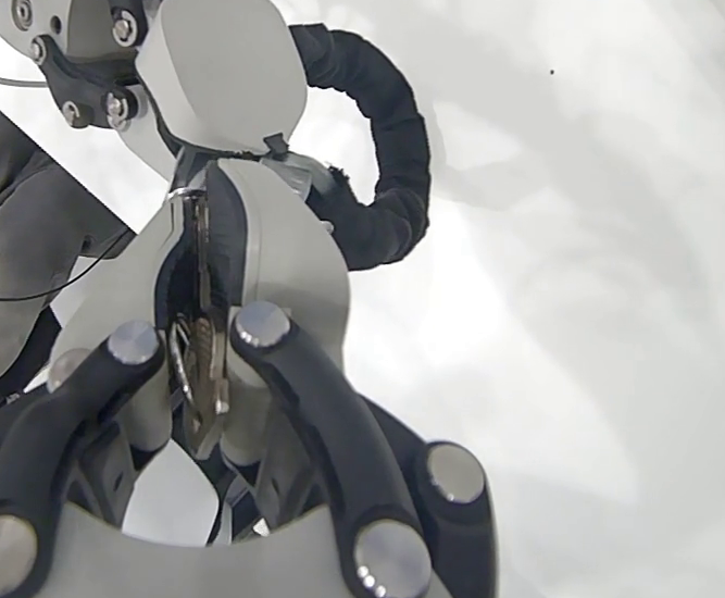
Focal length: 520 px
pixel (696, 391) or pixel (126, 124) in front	pixel (126, 124)
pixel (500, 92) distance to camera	36 cm
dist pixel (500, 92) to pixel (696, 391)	23 cm
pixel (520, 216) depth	39 cm
